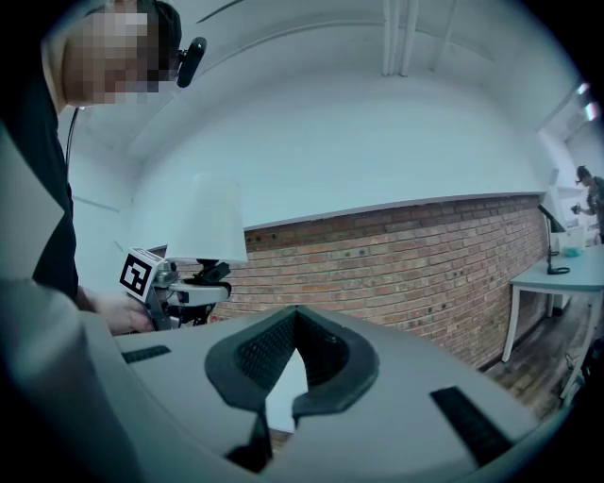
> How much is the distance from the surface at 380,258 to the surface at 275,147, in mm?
972 millimeters.
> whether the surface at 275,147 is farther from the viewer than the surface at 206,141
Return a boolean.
False
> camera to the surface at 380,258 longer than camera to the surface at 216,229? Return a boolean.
True
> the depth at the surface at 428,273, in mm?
663 millimeters.
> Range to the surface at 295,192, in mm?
780 millimeters.
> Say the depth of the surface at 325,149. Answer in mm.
781 millimeters.
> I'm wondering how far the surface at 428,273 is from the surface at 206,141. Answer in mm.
2078 millimeters.
